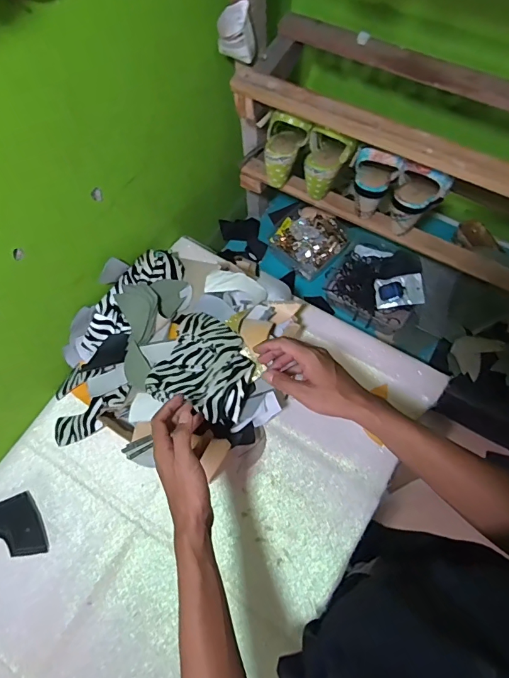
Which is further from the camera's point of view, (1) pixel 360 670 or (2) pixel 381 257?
(2) pixel 381 257

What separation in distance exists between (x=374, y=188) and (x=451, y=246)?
17.8 cm

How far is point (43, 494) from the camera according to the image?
0.736 m

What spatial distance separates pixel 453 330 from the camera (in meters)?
0.933

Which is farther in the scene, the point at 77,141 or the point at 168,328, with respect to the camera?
the point at 168,328

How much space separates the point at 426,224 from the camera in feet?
3.754

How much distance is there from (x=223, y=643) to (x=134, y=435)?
0.330 meters

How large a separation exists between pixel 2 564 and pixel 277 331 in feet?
1.974

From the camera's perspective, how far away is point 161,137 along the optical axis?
2.332ft

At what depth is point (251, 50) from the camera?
653mm

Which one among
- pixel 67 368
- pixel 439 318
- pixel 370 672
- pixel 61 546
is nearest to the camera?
pixel 370 672

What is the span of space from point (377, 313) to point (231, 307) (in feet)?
1.275

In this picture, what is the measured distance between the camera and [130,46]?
0.549 m

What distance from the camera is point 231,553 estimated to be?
70.0 centimetres

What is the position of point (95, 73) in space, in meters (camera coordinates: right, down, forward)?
(-0.210, -0.351, 0.527)

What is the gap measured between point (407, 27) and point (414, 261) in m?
0.461

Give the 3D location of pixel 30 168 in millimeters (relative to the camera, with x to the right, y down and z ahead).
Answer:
(-292, -223, 525)

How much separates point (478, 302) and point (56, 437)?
0.919 meters

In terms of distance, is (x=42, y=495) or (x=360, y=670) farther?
(x=42, y=495)

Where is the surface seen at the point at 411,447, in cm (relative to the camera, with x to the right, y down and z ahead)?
(17.2, 11.8, 46.7)

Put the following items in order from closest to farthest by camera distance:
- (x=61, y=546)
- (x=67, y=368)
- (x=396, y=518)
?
(x=61, y=546)
(x=67, y=368)
(x=396, y=518)

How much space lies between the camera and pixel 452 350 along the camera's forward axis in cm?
92.3

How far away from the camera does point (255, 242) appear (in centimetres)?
107.0
